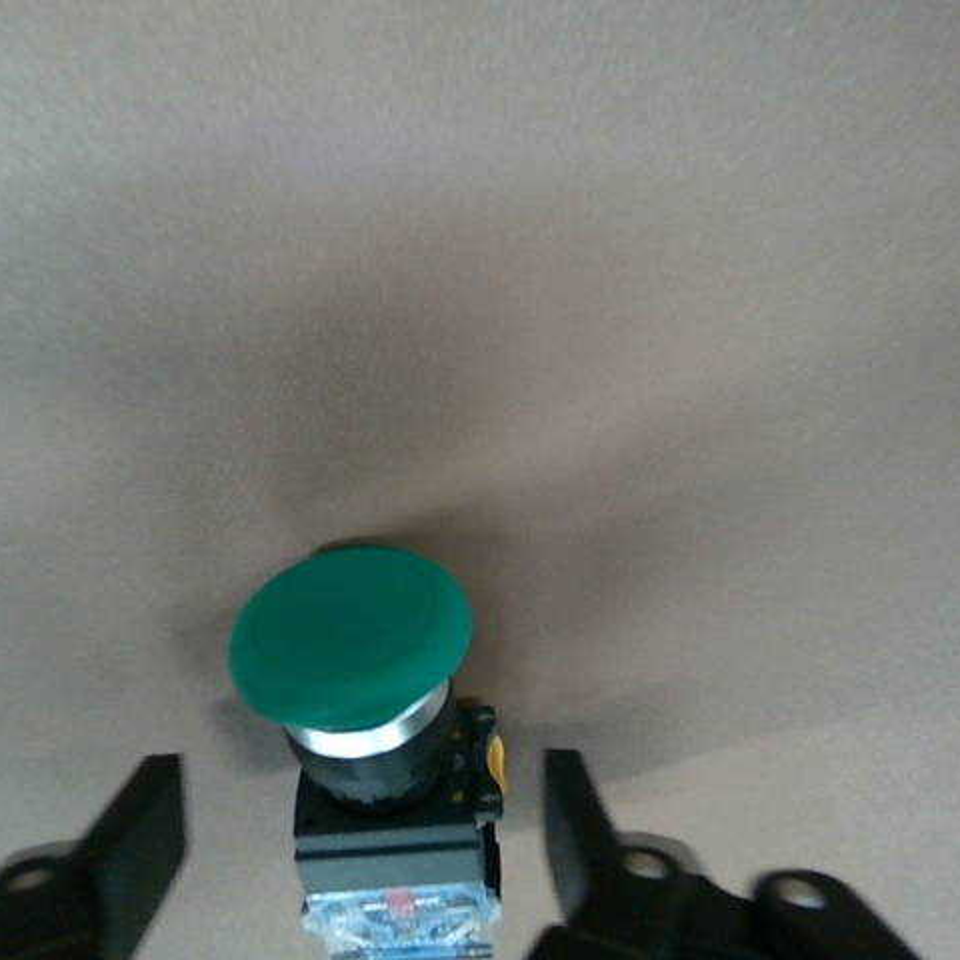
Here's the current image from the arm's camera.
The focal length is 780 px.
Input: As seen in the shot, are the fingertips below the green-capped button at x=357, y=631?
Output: yes
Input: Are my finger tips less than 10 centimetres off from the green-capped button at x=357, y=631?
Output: yes
